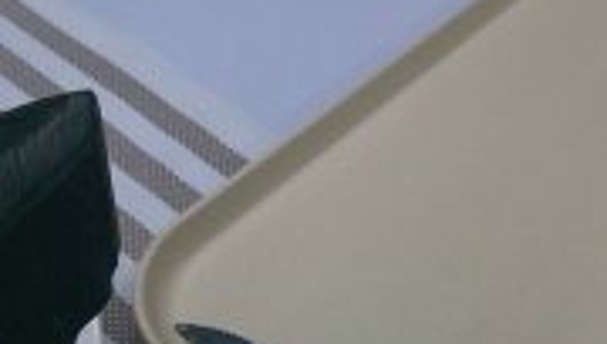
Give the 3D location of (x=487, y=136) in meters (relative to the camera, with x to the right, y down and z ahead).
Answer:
(0.073, -0.014, 0.282)

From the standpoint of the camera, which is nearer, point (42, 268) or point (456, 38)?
point (42, 268)

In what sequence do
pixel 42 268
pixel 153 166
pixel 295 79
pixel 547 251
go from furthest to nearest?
pixel 295 79 > pixel 153 166 > pixel 547 251 > pixel 42 268

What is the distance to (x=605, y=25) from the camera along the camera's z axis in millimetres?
329

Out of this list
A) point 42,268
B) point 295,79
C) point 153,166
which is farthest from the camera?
point 295,79

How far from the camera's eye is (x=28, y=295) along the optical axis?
0.075m

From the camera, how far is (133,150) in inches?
11.26

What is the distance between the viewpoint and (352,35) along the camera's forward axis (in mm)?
331

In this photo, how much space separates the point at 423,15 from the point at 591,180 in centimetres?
12.0

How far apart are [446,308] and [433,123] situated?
85mm

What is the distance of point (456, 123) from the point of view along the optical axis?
28.8cm

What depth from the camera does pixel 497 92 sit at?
0.299m

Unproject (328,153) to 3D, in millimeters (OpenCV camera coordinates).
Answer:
(10, -7, 277)

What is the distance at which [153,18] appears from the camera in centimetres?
34.0

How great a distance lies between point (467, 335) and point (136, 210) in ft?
0.400

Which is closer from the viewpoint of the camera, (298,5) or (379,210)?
(379,210)

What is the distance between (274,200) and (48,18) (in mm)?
153

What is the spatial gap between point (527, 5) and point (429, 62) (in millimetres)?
71

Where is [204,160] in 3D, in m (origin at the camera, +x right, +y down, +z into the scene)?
(-0.036, -0.005, 0.281)

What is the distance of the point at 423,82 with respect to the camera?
30.3 centimetres

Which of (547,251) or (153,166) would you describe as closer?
(547,251)

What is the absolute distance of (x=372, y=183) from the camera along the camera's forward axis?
26.8 cm

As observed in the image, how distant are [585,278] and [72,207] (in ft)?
0.650
